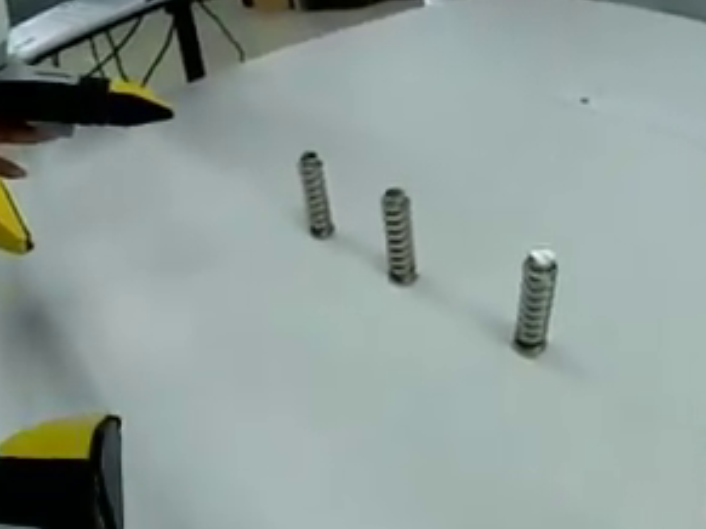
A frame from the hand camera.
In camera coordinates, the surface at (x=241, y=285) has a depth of 12.4 inches.
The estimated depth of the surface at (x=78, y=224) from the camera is 15.8 inches.
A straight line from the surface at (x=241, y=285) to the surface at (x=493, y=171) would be 8.3 inches long.
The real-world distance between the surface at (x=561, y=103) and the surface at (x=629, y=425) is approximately 15.0 inches.
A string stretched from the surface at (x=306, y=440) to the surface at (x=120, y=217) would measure 10.8 inches.
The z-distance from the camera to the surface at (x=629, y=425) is 7.8 inches.
